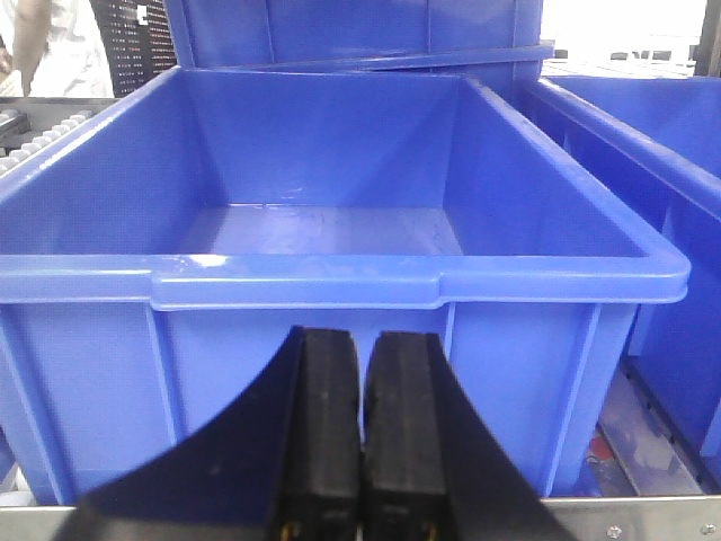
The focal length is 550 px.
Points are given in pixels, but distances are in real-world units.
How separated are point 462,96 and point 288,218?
0.820ft

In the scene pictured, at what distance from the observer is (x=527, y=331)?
0.27m

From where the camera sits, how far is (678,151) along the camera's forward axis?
706 millimetres

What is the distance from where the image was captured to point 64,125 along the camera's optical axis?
1121 millimetres

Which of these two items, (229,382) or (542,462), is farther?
(542,462)

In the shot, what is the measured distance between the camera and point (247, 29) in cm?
67.3

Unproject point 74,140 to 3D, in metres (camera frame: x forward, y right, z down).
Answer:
(0.392, -0.190, -0.073)

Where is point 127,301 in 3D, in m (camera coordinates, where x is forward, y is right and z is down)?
(0.253, -0.099, 0.025)

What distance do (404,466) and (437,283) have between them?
16.6cm

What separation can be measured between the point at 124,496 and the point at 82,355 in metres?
0.24

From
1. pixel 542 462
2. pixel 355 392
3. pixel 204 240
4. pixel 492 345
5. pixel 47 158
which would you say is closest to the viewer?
pixel 355 392

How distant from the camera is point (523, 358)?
0.929ft

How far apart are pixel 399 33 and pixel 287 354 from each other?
64.1 centimetres

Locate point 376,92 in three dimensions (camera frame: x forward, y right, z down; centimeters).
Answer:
(66.6, 3.5, -18.2)

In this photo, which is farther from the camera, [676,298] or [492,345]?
[492,345]

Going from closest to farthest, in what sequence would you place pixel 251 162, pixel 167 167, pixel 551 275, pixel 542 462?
pixel 551 275 → pixel 542 462 → pixel 167 167 → pixel 251 162

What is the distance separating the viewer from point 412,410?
0.292 ft

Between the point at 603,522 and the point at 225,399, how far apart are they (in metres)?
0.23

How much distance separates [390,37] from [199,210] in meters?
0.31

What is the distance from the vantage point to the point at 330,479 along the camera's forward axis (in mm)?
76

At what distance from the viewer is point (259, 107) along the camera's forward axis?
67.1 cm

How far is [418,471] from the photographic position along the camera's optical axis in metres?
0.07

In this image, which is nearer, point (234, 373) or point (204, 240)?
point (234, 373)
